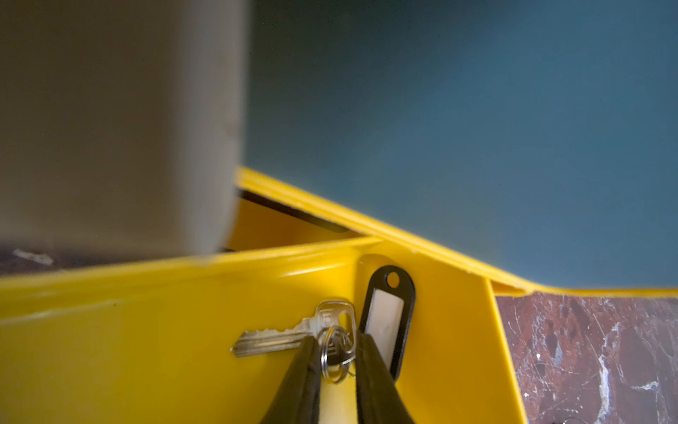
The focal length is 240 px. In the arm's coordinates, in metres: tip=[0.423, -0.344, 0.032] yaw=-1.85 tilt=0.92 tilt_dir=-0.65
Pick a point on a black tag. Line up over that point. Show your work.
Black tag: at (388, 316)
Spot straight below the gripper: (329, 342)
Offset right in the picture: about 0.026 m
Offset up in the picture: about 0.011 m
Picture right, in the arm's axes = (cos(yaw), sin(yaw)) = (cos(-1.85), sin(-1.85)) = (-0.276, -0.961)
Picture up, in the arm's axes = (-sin(yaw), cos(yaw)) = (0.961, -0.276)
Move = offset right * picture right + offset up * picture up = 0.026 * (-0.276, -0.961) + 0.011 * (0.961, -0.276) = (0.003, -0.028) m
Goal = tip + move = (0.423, -0.344) + (0.003, -0.028) = (0.426, -0.372) m
Length of the move = sqrt(0.003^2 + (-0.028)^2) = 0.028 m
Lined up already (within 0.02 m)? 0.028 >= 0.02, so no
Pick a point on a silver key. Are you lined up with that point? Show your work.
Silver key: at (271, 339)
Spot straight below the gripper: (329, 342)
Offset right in the picture: about -0.024 m
Offset up in the picture: about 0.003 m
Picture right, in the arm's axes = (cos(yaw), sin(yaw)) = (cos(-1.85), sin(-1.85)) = (-0.276, -0.961)
Picture up, in the arm's axes = (-sin(yaw), cos(yaw)) = (0.961, -0.276)
Move = offset right * picture right + offset up * picture up = -0.024 * (-0.276, -0.961) + 0.003 * (0.961, -0.276) = (0.010, 0.022) m
Goal = tip + move = (0.423, -0.344) + (0.010, 0.022) = (0.433, -0.322) m
Length of the move = sqrt(0.010^2 + 0.022^2) = 0.024 m
Lined up (within 0.02 m)? 0.024 >= 0.02, so no
